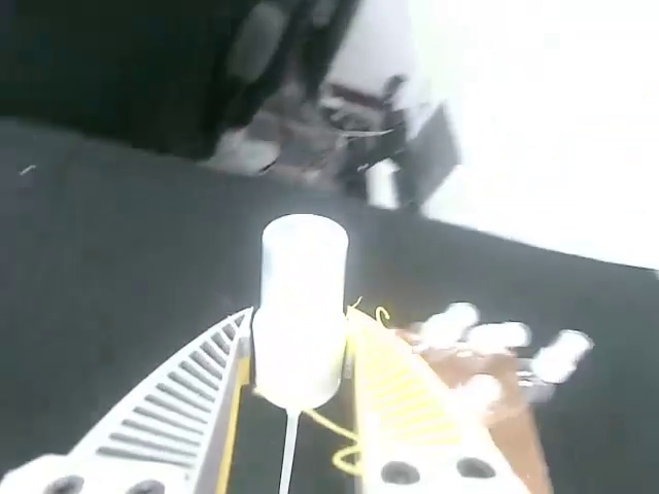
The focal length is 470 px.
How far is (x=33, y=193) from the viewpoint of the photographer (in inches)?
16.86

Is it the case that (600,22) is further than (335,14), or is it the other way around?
(335,14)

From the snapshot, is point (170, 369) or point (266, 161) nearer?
point (170, 369)

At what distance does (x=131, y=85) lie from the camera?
0.722 meters

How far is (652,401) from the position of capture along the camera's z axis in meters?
0.559

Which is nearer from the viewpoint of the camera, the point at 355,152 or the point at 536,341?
the point at 536,341

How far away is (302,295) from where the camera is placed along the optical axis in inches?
4.32

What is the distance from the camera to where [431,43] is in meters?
1.565

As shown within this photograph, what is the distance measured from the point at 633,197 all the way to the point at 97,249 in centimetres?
87.1

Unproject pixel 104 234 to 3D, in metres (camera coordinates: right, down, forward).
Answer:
(-0.195, -0.005, 0.430)

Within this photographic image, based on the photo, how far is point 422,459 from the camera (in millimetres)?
76

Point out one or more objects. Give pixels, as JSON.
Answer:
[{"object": "thin dip tube", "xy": [289, 453]}]

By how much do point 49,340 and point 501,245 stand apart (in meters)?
0.527

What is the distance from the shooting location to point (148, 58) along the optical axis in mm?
698

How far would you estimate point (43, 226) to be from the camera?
413mm

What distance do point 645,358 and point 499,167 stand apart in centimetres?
68.3

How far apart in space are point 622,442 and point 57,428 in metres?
0.552

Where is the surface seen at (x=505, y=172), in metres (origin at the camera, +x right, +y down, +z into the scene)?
(0.468, -0.169, 1.172)
